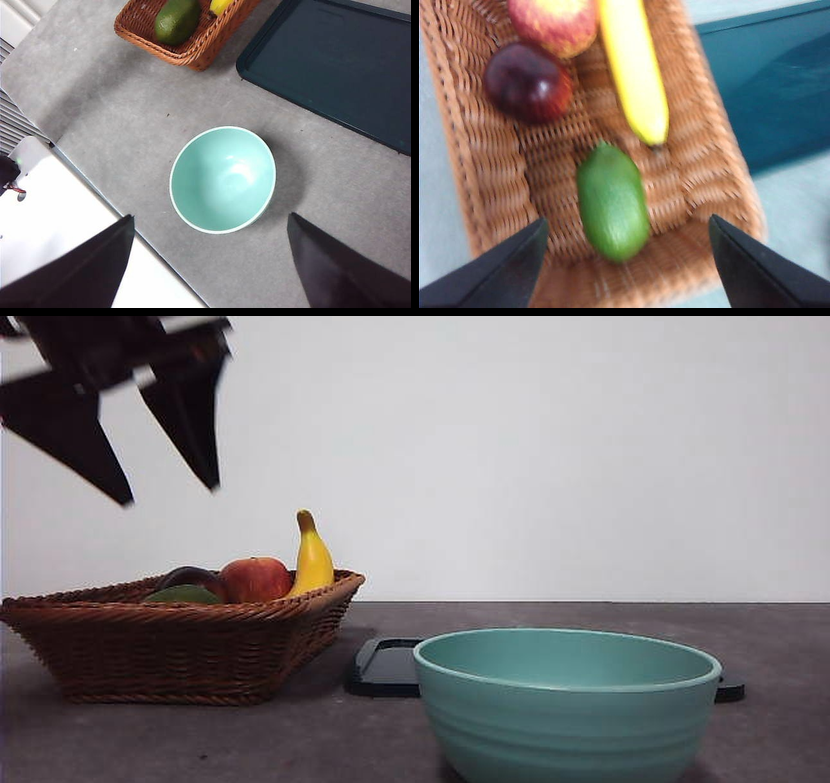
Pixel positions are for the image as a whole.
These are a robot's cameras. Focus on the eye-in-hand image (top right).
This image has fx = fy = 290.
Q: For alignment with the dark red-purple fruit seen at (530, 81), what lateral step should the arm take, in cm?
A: 7.0 centimetres to the left
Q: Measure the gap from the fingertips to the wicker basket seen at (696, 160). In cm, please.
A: 13.6 centimetres
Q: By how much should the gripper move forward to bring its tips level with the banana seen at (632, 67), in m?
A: 0.142 metres
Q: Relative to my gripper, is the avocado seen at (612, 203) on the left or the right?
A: left
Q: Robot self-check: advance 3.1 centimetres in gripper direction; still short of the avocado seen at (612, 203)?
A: yes
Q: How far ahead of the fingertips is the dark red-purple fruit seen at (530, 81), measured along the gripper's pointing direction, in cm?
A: 10.5 centimetres
